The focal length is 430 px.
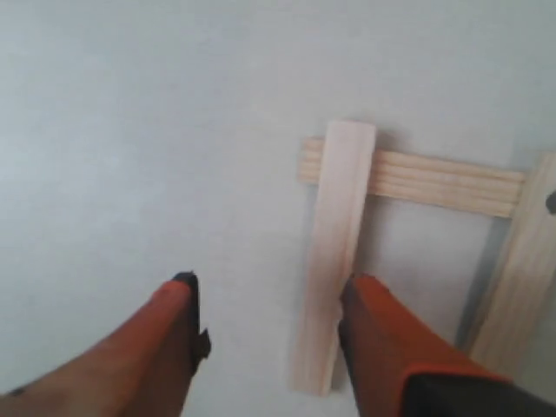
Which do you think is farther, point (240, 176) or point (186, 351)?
point (240, 176)

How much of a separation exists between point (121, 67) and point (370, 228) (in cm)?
11.5

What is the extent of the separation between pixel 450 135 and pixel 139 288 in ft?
0.441

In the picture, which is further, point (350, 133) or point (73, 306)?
point (73, 306)

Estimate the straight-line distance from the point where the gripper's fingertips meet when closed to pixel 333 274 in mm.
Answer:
43

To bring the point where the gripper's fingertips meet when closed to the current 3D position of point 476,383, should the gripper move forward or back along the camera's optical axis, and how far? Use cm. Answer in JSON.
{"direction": "back", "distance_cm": 5.1}

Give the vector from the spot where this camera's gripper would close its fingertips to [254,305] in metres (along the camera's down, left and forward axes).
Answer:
(0.013, 0.008, 0.049)

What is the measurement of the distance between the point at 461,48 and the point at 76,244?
0.548 feet

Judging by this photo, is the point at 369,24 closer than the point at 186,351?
No

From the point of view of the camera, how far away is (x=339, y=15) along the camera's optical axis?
0.535ft

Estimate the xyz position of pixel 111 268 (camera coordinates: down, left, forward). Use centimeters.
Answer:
(3.1, 6.6, 17.1)

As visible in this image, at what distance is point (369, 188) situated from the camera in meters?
0.160

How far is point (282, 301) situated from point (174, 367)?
0.254ft

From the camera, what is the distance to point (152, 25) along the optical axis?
0.166 metres

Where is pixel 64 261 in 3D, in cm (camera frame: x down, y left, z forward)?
(2.8, 8.4, 17.2)

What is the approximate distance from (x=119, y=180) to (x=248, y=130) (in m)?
0.054

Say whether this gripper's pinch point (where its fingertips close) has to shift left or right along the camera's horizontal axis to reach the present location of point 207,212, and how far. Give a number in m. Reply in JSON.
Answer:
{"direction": "left", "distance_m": 0.027}

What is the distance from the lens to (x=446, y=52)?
162 mm

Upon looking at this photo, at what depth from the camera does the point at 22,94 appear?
170 mm

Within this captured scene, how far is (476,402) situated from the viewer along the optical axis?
0.208 ft

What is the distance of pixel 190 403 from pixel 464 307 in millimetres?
114

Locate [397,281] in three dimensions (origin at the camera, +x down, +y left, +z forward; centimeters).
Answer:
(3.5, -4.7, 16.6)

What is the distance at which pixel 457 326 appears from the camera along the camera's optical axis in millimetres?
165

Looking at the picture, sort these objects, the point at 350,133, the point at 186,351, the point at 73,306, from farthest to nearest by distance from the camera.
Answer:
the point at 73,306, the point at 350,133, the point at 186,351

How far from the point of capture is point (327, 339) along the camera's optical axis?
0.522 ft

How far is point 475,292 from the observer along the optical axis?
0.164 meters

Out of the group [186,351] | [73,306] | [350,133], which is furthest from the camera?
[73,306]
